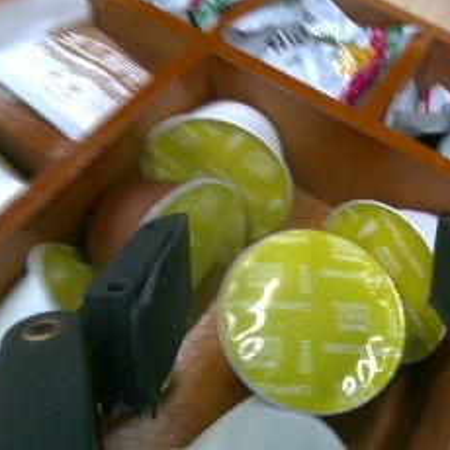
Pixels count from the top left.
The estimated width of the round yellow-green foil-lidded coffee capsule at (310, 317) is 5.1 centimeters.
